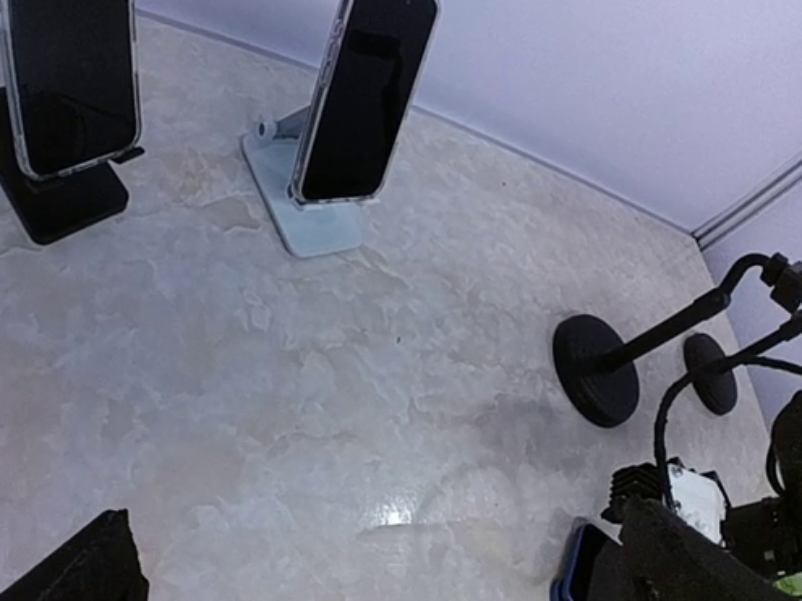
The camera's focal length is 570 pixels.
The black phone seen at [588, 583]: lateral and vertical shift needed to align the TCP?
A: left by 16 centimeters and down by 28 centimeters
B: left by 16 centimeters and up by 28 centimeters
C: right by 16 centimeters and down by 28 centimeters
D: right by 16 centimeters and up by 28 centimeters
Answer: C
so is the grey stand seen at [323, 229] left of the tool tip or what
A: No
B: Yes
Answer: B
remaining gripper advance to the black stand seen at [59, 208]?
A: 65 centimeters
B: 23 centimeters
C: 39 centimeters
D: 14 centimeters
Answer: B
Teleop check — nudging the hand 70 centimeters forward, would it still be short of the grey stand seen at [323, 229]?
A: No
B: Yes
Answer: A
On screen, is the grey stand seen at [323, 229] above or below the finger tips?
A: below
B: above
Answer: B
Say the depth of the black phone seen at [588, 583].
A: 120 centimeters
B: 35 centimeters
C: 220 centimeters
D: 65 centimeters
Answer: B
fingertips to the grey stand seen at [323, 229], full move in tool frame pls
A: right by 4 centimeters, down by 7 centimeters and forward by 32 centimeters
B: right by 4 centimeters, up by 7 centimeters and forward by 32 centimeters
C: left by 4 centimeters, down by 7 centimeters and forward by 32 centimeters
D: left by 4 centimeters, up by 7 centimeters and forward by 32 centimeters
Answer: C
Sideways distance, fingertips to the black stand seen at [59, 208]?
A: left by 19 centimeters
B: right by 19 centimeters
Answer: A
